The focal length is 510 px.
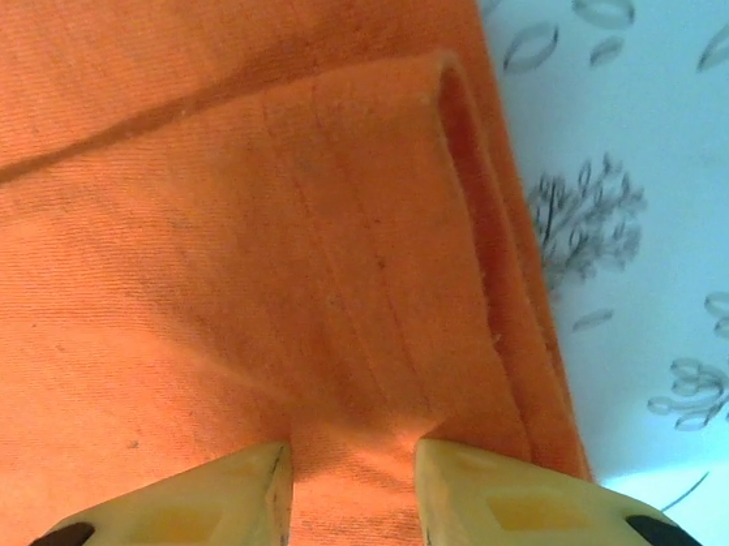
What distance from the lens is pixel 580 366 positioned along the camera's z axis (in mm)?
81

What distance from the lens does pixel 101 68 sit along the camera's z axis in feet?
0.223

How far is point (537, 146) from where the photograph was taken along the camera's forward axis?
0.217 feet

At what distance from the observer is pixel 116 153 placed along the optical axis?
7.2cm

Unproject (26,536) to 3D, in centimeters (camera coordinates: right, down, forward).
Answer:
(-8.1, 6.3, 11.8)

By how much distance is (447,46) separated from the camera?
0.062 metres

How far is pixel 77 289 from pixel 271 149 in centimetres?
4.3

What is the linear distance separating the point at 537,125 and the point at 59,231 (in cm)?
7.3

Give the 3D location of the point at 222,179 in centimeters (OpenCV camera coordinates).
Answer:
(-2.0, -1.3, 7.2)

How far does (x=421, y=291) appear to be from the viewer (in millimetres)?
74

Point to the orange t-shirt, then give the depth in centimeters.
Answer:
(192, 219), 7.5 centimeters

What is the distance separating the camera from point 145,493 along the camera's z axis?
70 mm

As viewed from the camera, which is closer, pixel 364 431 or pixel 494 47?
pixel 494 47

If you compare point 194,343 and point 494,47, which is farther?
point 194,343

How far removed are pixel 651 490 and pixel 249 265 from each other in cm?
8.1

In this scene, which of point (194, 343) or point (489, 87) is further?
point (194, 343)

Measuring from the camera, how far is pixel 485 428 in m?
0.083
